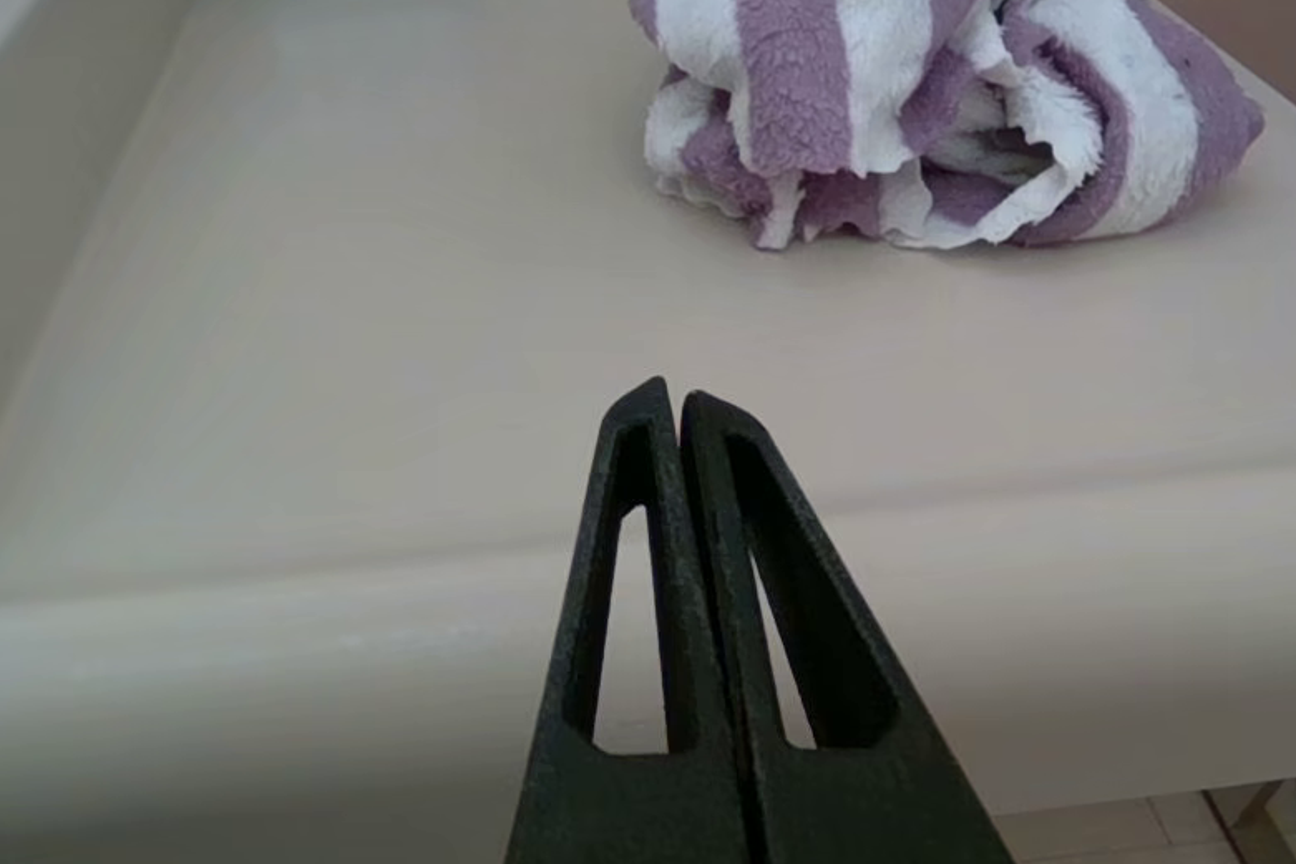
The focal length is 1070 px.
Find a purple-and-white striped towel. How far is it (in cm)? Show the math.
Pixel: (940, 92)
Edges: (666, 55), (1218, 55)
Size in pixels = 1218 - 666 = 552 px
Real size ≈ 13.7 cm
Distance from the camera = focal length × real size / size in pixels = 1070 × 13.7 / 552 = 26.6 cm
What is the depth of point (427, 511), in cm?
21.3
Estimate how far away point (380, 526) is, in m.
0.211
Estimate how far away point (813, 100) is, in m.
0.231
